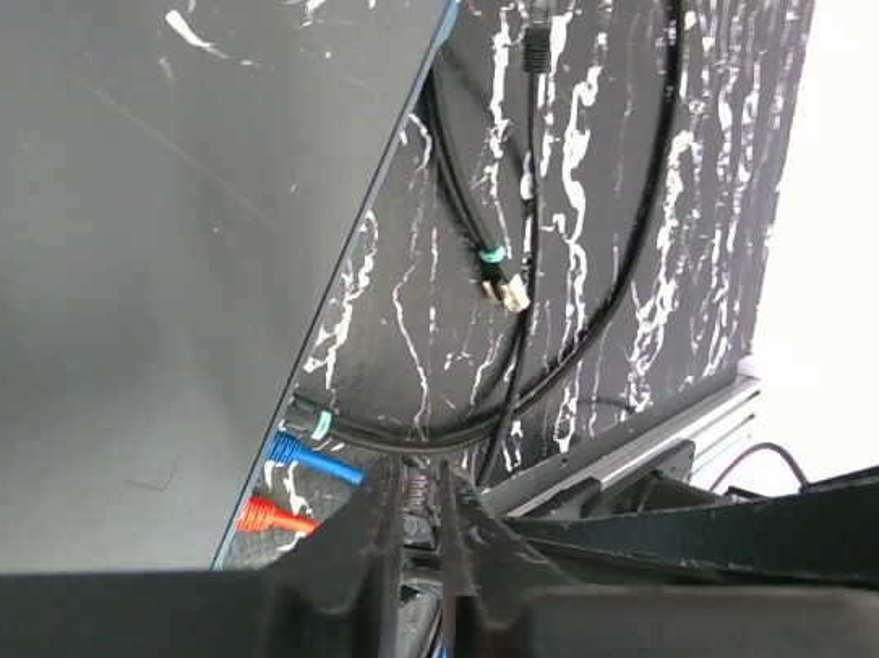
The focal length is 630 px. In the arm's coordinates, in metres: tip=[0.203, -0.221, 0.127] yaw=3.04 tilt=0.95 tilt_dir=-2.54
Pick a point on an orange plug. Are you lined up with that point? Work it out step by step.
Orange plug: pixel (261, 514)
Spot straight below the gripper: (251, 404)
Error right in the picture: about 0.016 m
Error up in the picture: about -0.054 m
Picture right, in the arm's axes = (cos(yaw), sin(yaw)) = (cos(3.04), sin(3.04)) = (-0.995, 0.101)
Picture up, in the arm's axes = (-sin(yaw), cos(yaw)) = (-0.101, -0.995)
Move = error right * picture right + error up * picture up = 0.016 * (-0.995, 0.101) + (-0.054) * (-0.101, -0.995) = (-0.010, 0.055) m
Target = tip + move = (0.203, -0.221) + (-0.010, 0.055) = (0.193, -0.166) m
Distance to move = sqrt((-0.010)^2 + 0.055^2) = 0.056 m
Lined up (within 0.02 m)? 0.056 >= 0.02, so no
